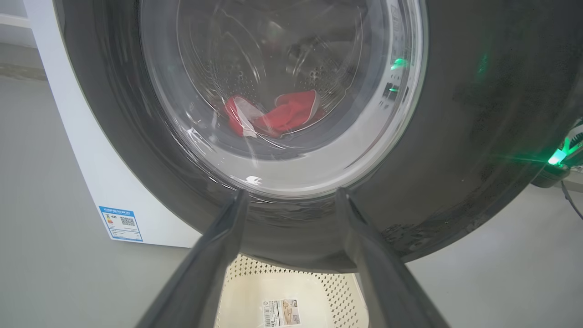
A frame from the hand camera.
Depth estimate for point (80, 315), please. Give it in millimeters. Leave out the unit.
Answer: 379
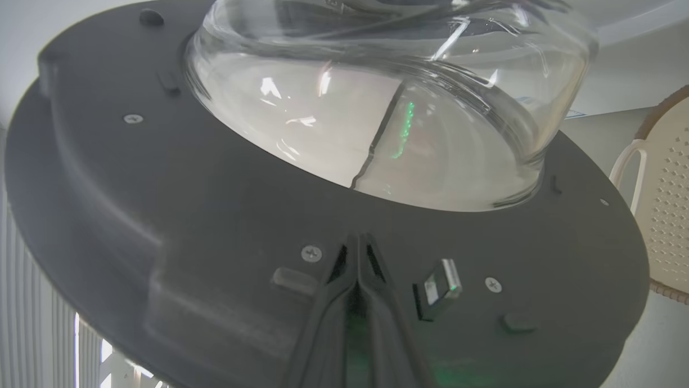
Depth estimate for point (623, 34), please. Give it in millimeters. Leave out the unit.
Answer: 270
